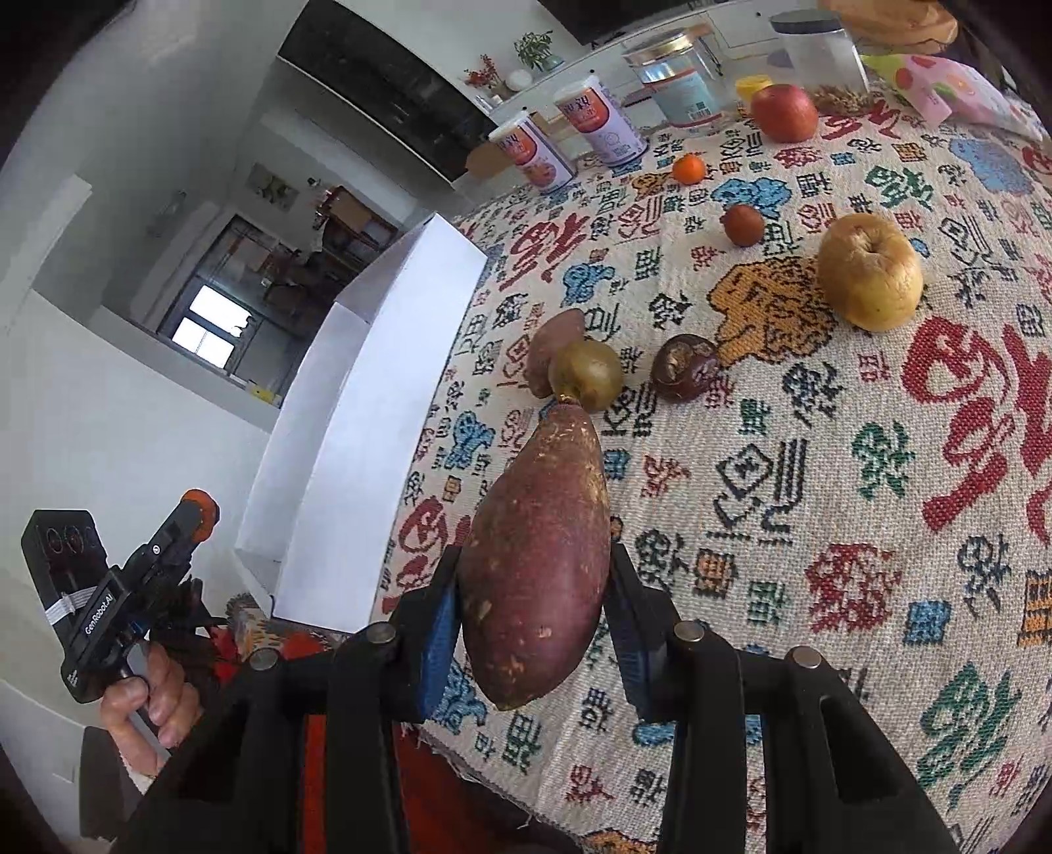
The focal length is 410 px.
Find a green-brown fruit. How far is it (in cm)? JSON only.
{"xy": [586, 375], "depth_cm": 24.2}
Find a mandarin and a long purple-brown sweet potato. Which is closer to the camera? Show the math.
Mandarin: at (690, 169), depth ~ 29.3 cm
Long purple-brown sweet potato: at (536, 559), depth ~ 8.8 cm
Compare the depths: 8.8 < 29.3
Answer: long purple-brown sweet potato
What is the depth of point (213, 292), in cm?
378.2
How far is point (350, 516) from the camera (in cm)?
35.2
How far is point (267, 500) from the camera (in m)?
0.53
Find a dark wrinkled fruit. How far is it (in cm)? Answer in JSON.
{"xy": [684, 368], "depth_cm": 21.8}
